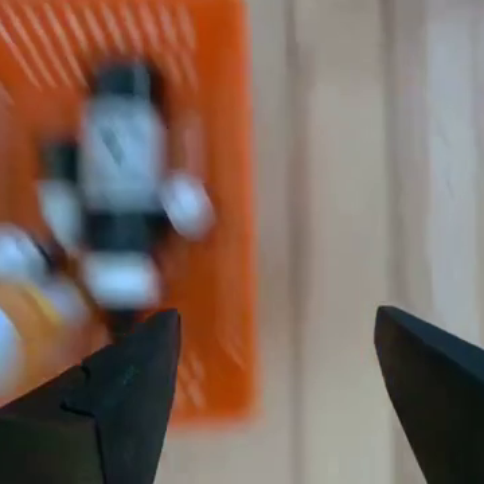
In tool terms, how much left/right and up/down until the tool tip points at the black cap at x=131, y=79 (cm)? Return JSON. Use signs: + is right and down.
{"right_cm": -5.1, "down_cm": -5.9}

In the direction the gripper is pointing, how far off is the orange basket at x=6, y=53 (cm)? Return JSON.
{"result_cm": 8.9}

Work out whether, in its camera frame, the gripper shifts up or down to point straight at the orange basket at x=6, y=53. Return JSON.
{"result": "up"}

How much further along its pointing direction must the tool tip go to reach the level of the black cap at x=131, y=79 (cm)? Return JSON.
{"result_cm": 8.6}

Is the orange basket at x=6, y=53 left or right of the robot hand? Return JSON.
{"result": "left"}

